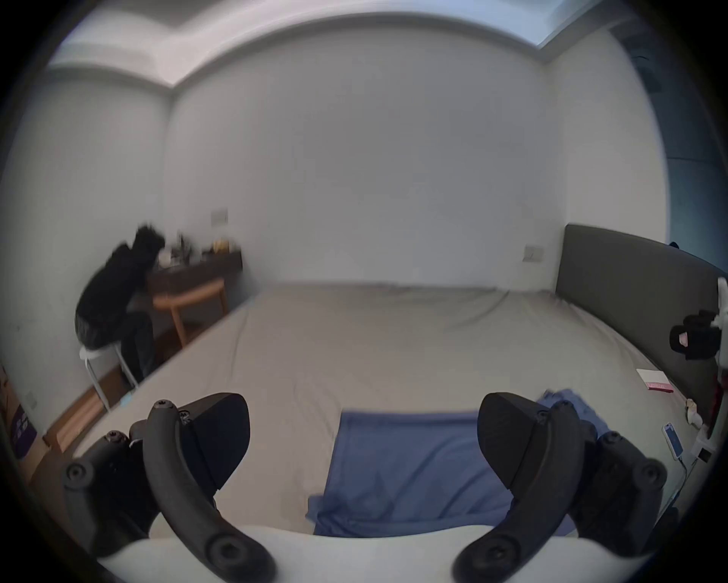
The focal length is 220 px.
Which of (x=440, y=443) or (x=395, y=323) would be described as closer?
(x=440, y=443)

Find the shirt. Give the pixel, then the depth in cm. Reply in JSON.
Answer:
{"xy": [408, 470], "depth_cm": 31.0}

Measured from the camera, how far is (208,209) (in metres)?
1.28

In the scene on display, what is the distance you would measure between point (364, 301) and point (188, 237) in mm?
1575

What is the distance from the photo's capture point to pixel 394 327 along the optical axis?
860 mm

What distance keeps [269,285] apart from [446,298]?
3.832 feet

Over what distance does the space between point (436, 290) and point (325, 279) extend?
0.71 metres

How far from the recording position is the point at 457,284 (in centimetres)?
128.7

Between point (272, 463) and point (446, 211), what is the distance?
4.417 feet

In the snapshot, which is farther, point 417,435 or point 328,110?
point 328,110

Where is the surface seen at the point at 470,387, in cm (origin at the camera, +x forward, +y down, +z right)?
(51.8, 26.6, 29.7)

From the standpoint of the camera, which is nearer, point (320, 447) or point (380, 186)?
point (320, 447)

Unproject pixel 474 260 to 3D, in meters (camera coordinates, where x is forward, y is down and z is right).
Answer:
(1.225, -0.201, 0.690)

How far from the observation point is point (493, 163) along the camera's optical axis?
1.01 m

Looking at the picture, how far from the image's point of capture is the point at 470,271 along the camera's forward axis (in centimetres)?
125.1

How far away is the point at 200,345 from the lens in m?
0.68

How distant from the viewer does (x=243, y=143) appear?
1.10 metres

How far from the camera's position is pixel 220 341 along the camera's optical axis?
0.72 metres
